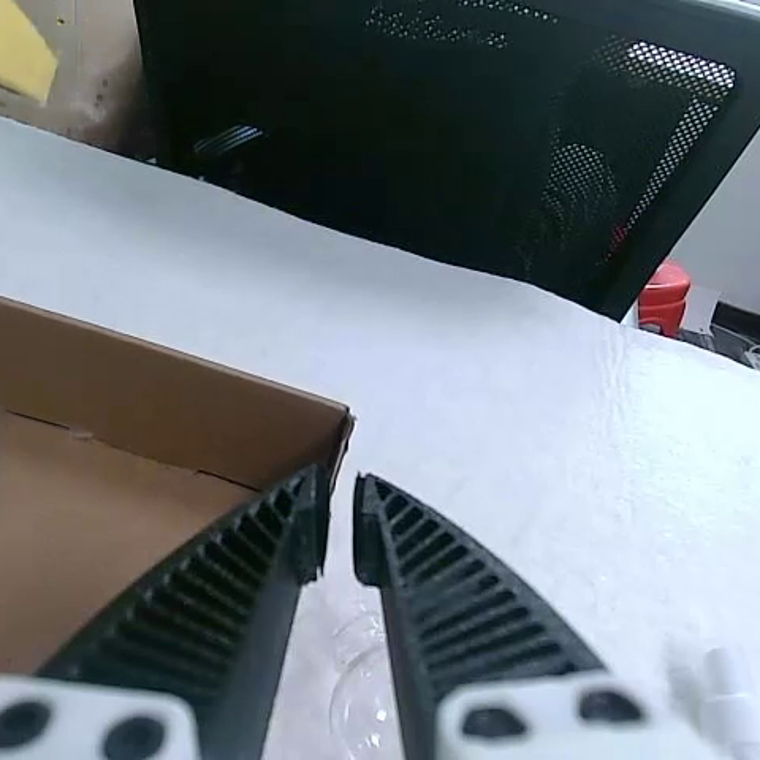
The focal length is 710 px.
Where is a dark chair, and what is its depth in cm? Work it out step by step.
Position in the image: (490, 143)
Edge pixels: (160, 159), (737, 159)
Span in the image = 737 − 160 = 577 px
Physical span ≈ 48.9 cm
Depth = focal length × physical span / span in the image = 710 × 48.9 / 577 = 60.2 cm
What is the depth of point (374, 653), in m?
0.244
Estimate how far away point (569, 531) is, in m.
0.305
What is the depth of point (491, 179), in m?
0.572
